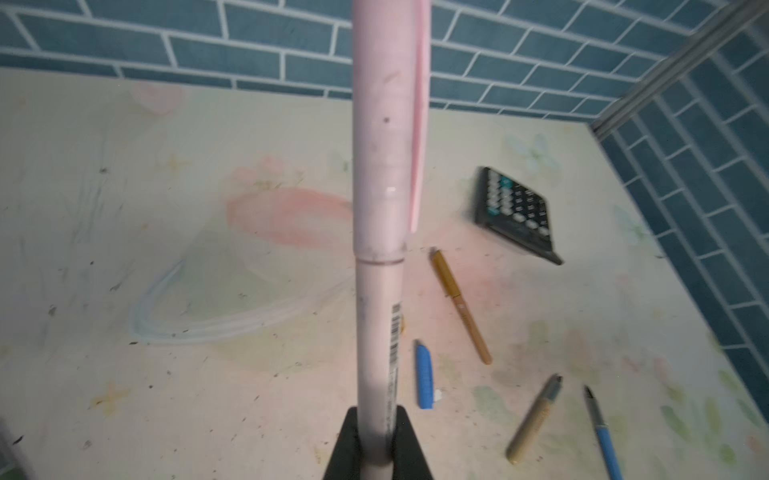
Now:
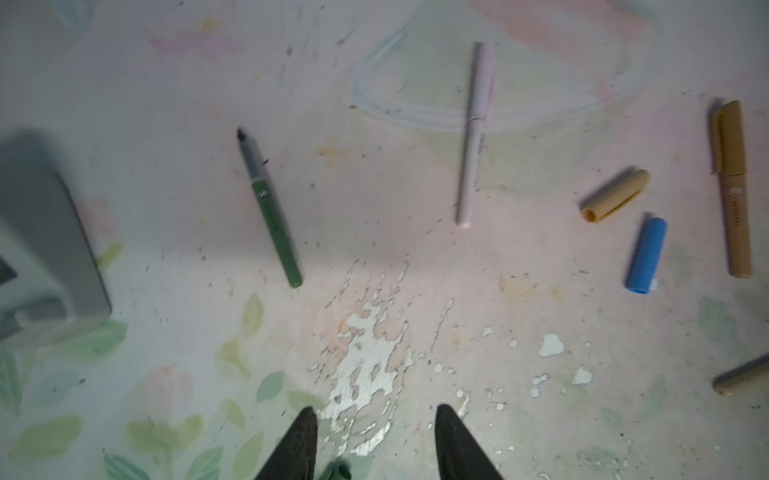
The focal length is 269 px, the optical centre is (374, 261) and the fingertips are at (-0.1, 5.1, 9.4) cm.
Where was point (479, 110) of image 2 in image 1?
[261, 309]
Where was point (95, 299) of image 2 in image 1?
out of view
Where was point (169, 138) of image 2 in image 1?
out of view
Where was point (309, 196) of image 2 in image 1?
[83, 457]
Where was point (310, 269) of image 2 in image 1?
out of view
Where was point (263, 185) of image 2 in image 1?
[16, 473]
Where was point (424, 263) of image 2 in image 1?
[235, 471]
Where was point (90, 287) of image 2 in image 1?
out of view
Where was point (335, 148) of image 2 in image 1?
[115, 390]
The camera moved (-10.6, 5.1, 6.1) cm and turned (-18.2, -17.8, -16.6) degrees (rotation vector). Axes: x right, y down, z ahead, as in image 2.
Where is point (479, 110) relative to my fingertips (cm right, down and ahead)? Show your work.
Match in image 1: (261, 309)
Lens distortion: small
Corrected for the turn = (261, 309) rotated by (18.2, 17.8, 16.6) degrees = (353, 202)
Shift in x = 353 - 479 = -126 px
Pixels from centre = 353 - 374 = -21 px
Depth = (focal length × move right - pixels from centre × move ahead) / shift = (269 × (-10.6) - (-21) × 6.1) / (-126) = (-2851.4 - (-128.1)) / (-126) = -2723.3 / (-126) = 21.6 cm
Right of the camera ≈ 8.5 cm
Down from the camera ≈ -11.4 cm
Offset = (right, down, depth) - fingertips = (8.5, -11.4, 21.6) - (-0.1, 5.1, 9.4) = (8.6, -16.5, 12.2) cm
Between the fingers? no
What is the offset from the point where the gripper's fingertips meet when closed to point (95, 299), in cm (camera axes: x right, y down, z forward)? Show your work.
Match in image 1: out of view, so can't triangulate
Depth ≈ 19.7 cm
Right of the camera ≈ -20.4 cm
Down from the camera ≈ 2.4 cm
Offset = (right, down, depth) - fingertips = (-20.4, 2.4, 19.7) - (-0.1, 5.1, 9.4) = (-20.3, -2.7, 10.3) cm
Between the fingers? no
